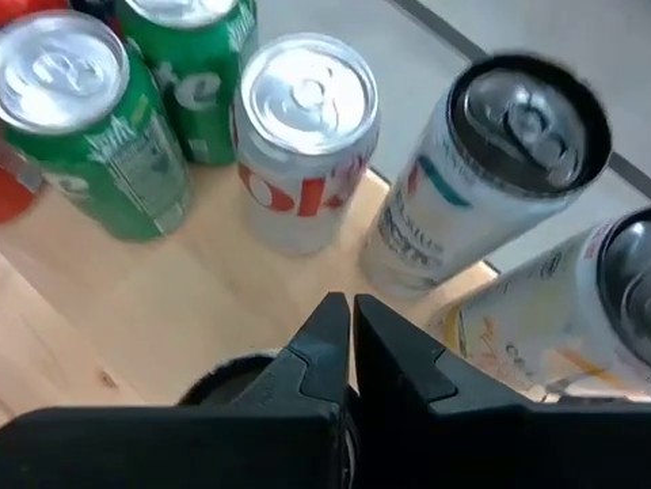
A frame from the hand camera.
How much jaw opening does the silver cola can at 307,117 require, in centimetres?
Roughly 5.7 cm.

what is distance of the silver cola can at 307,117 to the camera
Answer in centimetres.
Roughly 17.3 cm.

